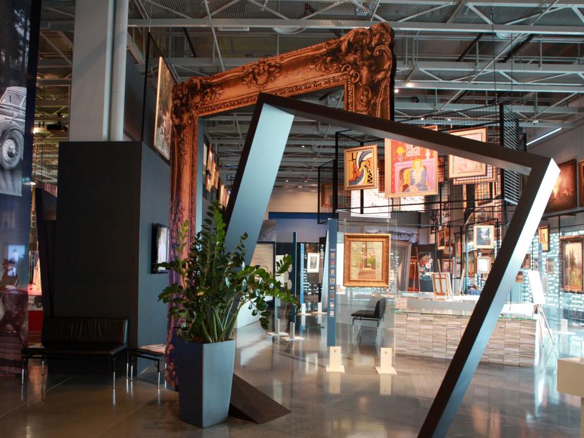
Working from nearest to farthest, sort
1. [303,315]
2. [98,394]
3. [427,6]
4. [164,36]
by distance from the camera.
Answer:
1. [98,394]
2. [427,6]
3. [164,36]
4. [303,315]

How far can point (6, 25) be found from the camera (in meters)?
6.88

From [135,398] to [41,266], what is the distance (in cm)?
284

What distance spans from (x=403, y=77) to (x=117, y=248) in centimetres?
762

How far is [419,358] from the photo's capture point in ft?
28.6

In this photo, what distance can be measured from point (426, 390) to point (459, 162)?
501cm

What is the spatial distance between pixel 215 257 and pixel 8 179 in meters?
4.05

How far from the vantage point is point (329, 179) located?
76.7ft

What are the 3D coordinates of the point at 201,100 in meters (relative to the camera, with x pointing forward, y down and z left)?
(6.22, -1.42, 1.09)

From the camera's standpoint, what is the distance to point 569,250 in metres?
14.7

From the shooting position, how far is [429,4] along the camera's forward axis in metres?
9.05

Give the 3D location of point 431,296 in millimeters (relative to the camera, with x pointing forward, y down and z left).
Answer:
(11590, 1740, -3146)

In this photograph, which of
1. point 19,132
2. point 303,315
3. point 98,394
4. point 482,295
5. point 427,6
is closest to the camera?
point 482,295

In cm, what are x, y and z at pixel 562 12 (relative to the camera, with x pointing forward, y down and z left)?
(937, -376, -493)

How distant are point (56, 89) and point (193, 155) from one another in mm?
8982

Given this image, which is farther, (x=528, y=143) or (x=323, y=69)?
(x=528, y=143)

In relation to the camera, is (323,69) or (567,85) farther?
(567,85)

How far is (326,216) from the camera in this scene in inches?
877

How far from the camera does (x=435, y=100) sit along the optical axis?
13.6 meters

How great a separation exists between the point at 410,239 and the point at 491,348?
4.75 meters

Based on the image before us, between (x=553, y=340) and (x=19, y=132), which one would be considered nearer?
(x=19, y=132)

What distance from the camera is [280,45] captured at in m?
11.6

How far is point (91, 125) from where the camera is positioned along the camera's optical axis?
7.68m
